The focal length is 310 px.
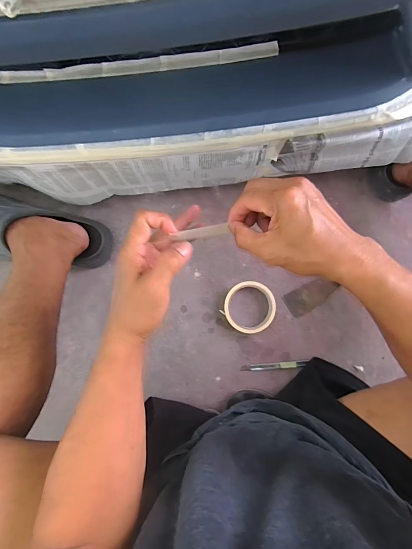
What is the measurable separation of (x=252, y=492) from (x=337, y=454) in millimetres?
137

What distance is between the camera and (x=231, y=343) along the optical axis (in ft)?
1.921

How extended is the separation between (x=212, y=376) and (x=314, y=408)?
185 mm

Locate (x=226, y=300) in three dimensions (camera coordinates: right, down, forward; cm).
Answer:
(3.8, 4.9, 57.9)

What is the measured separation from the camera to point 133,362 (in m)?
0.320

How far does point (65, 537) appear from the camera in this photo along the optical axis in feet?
0.863

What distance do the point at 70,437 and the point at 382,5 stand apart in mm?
467

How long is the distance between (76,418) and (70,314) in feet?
1.097

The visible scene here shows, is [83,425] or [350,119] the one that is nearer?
[83,425]

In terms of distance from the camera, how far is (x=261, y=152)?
46.5cm

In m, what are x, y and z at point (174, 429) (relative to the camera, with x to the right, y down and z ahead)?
(-0.049, 0.238, 0.477)

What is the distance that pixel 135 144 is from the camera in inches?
16.13

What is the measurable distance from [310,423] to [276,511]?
0.602 ft

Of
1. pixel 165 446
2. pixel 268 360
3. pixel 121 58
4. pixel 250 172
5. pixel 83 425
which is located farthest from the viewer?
pixel 268 360

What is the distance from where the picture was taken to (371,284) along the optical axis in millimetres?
277

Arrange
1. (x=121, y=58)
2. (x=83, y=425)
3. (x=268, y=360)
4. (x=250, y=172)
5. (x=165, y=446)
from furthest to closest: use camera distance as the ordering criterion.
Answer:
1. (x=268, y=360)
2. (x=250, y=172)
3. (x=165, y=446)
4. (x=121, y=58)
5. (x=83, y=425)

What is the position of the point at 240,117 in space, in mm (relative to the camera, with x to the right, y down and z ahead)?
(45, -203, 403)

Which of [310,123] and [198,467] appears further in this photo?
[310,123]

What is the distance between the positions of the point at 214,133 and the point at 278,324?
0.356 m

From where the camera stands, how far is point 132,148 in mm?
416

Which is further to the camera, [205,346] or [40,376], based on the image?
[205,346]

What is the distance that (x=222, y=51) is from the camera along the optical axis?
0.389 metres

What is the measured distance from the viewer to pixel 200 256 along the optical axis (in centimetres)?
60.2
